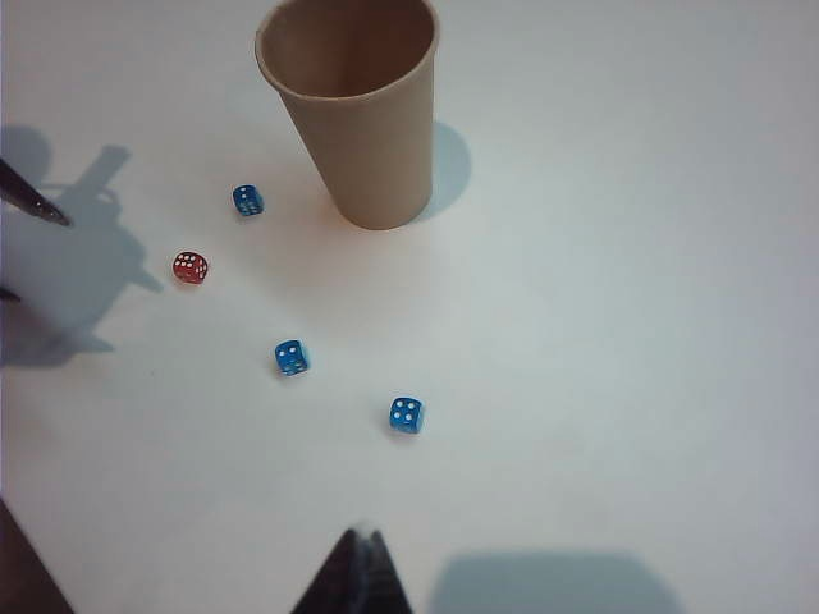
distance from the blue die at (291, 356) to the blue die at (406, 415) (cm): 6
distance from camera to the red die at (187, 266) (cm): 29
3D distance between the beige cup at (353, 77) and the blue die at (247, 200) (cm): 8
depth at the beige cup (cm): 28
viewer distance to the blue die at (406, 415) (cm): 24
